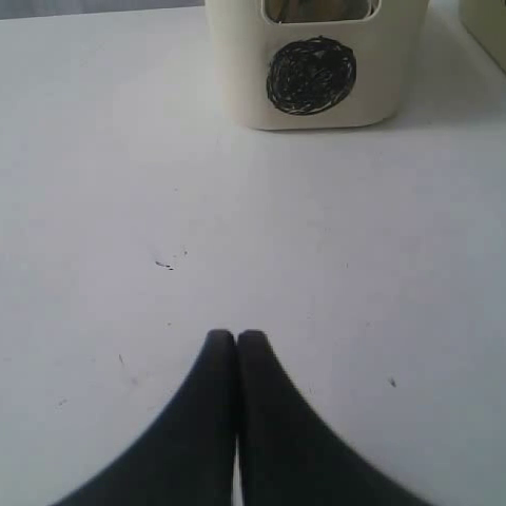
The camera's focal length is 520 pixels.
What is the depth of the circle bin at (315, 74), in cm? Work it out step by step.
True size ≈ 13.5 cm
Edge pixels: (217, 64), (409, 64)
Apparent size = 409 - 217 = 192 px
Distance = focal length × true size / apparent size = 520 × 13.5 / 192 = 36.6 cm
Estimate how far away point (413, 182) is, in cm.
35.2
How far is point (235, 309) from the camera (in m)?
0.28
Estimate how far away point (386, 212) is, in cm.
33.1
